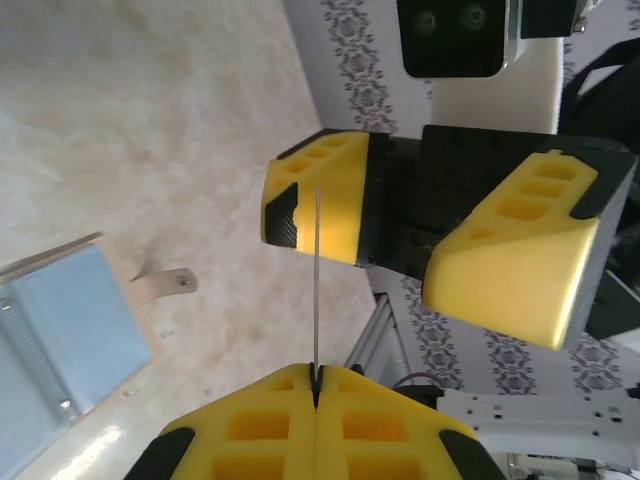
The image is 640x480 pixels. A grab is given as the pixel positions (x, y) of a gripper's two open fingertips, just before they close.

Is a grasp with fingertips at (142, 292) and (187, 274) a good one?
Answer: Yes

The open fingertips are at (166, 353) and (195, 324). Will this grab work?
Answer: No

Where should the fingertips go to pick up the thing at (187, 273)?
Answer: [[152, 260], [180, 305]]

